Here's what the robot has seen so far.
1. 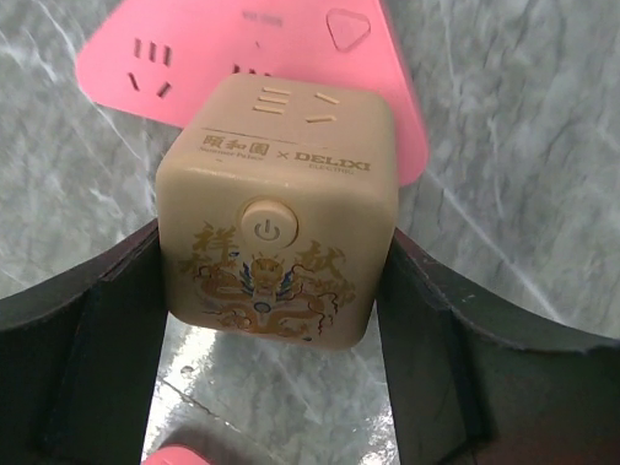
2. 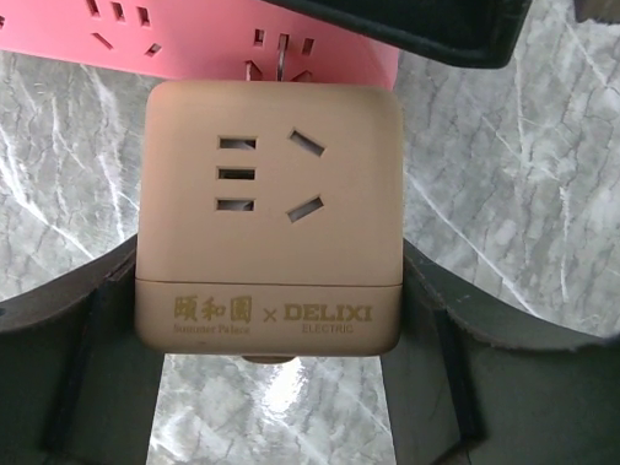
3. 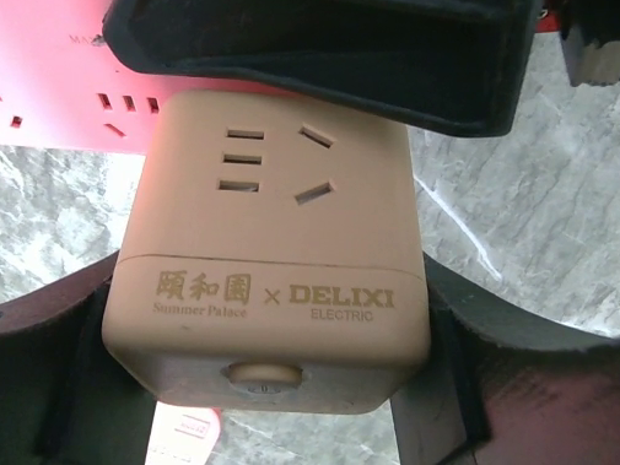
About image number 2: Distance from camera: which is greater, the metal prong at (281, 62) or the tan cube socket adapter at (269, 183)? The metal prong.
